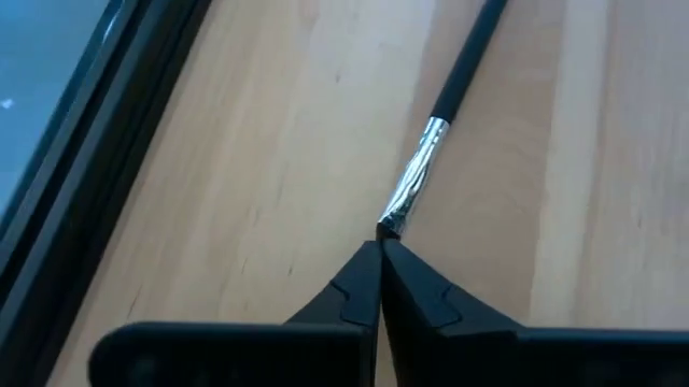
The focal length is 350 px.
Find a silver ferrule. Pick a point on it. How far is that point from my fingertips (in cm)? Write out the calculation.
Where the fingertips would meet: at (380, 257), depth ≈ 11.0 cm
Silver ferrule: at (415, 175), depth ≈ 11.2 cm
Ahead = object depth - fingertip depth = 11.2 - 11.0 = 0.2 cm
Right of the fingertips ≈ 1.2 cm
Down from the fingertips ≈ -2.6 cm
Distance = √(ahead² + right² + down²) = √(0.2² + 1.2² + (-2.6)²) = 2.9 cm
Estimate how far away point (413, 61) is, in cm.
12.4
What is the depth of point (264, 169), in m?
0.122
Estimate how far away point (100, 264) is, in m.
0.123
